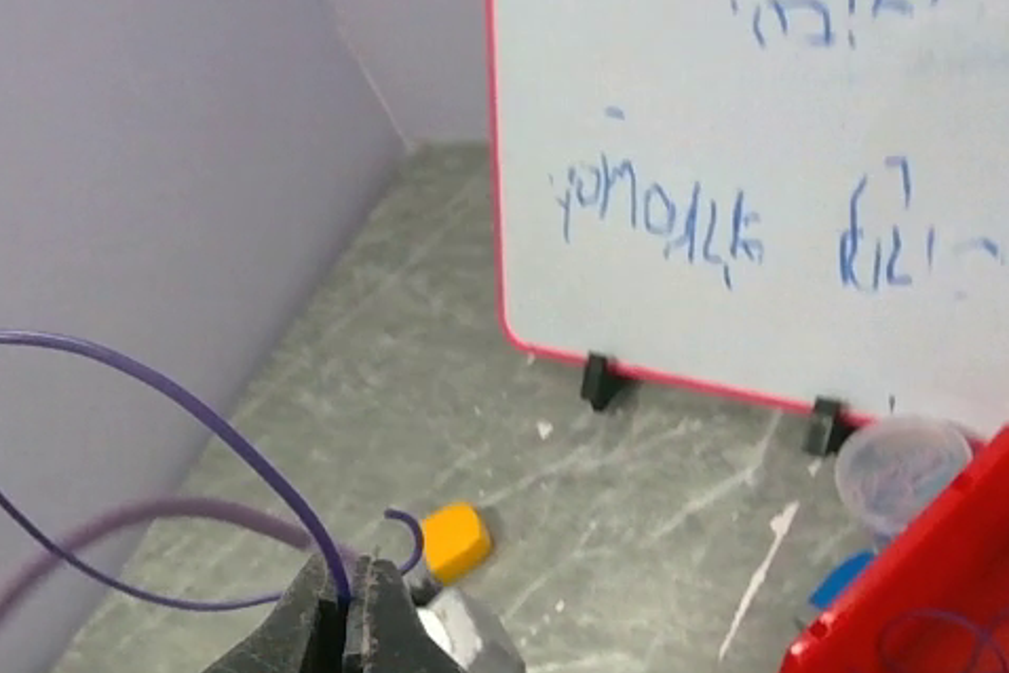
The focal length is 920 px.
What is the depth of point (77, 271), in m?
0.74
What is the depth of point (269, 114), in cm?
83.0
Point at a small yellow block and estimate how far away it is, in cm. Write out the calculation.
Position in the image: (459, 543)
Endpoints: (425, 559), (481, 522)
Apparent span = √((481 − 425)² + (559 − 522)²) = 67 px
True span ≈ 4.4 cm
Distance from the camera = focal length × true span ÷ apparent span = 920 × 4.4 ÷ 67 = 60.4 cm
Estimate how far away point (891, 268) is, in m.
0.44
